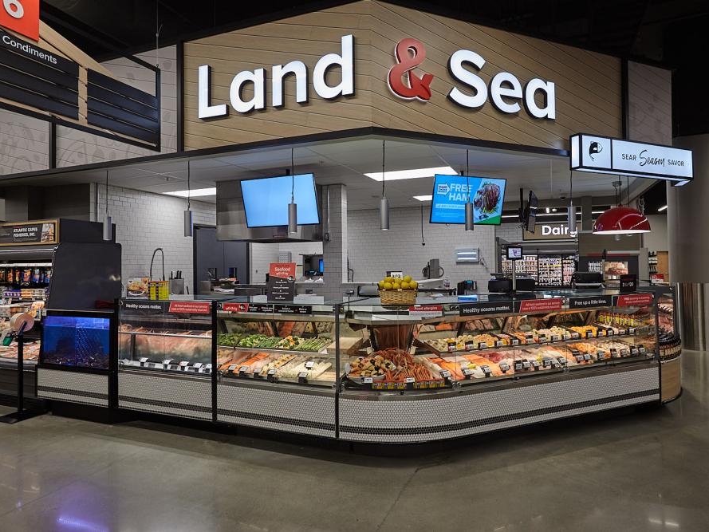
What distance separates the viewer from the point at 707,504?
3.02m

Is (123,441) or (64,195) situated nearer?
(123,441)

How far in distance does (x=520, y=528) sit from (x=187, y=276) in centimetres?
774

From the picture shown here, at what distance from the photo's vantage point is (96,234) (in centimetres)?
587

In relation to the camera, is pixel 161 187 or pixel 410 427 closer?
pixel 410 427

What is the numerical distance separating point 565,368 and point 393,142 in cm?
304

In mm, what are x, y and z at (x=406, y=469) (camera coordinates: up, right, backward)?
(-1559, 398, -3606)

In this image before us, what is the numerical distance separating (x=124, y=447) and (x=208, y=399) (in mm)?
802

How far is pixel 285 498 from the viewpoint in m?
3.19

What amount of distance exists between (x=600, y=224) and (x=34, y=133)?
7.83 metres

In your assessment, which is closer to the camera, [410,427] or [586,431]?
[410,427]

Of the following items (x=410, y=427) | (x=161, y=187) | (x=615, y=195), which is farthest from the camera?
(x=615, y=195)

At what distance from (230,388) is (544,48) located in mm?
5339

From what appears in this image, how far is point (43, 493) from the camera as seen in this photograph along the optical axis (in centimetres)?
331

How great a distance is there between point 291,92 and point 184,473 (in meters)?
3.84

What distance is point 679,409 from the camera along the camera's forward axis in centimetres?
499

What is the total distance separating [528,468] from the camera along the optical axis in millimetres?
3605

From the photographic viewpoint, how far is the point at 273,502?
3144 millimetres

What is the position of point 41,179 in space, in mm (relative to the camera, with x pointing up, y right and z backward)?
(1327, -4771, -7233)

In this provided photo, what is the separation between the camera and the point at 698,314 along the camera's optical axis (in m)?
8.51

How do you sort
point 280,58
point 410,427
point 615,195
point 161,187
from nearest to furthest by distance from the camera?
point 410,427 < point 280,58 < point 161,187 < point 615,195

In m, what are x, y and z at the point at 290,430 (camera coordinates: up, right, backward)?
(-1.38, -0.53, -3.95)

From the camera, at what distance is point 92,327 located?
4975mm
